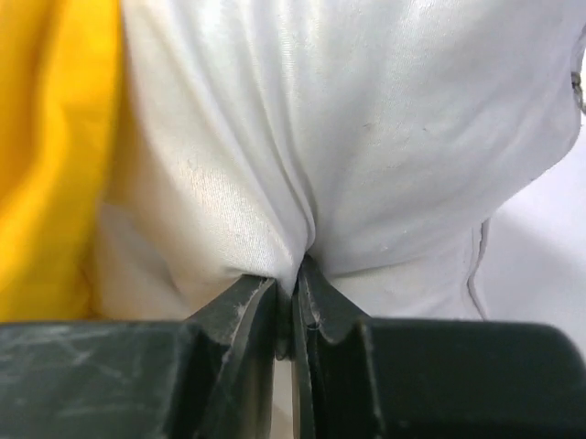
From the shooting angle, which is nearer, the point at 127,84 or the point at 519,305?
the point at 127,84

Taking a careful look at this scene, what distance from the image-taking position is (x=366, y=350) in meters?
0.034

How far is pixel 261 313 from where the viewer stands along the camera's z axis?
3.60 inches

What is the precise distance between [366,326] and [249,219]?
0.074 meters

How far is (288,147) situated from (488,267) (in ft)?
0.782

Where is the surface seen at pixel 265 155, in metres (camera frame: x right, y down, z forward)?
(-0.007, -0.018, 0.108)

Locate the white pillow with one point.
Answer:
[366,136]

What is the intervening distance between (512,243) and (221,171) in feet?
0.866

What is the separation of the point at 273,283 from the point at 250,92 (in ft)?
0.183

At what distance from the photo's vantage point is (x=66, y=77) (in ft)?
0.380

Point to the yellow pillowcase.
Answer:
[45,136]

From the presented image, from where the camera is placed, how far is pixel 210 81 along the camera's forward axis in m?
0.104

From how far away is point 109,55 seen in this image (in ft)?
0.374

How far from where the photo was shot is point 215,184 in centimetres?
10.7

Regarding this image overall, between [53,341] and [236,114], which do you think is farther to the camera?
[236,114]

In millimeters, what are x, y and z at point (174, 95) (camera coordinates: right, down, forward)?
(-35, -37, 108)

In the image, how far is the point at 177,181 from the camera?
0.367 feet

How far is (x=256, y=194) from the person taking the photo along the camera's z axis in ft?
0.348

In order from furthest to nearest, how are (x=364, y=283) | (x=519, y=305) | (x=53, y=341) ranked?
1. (x=519, y=305)
2. (x=364, y=283)
3. (x=53, y=341)
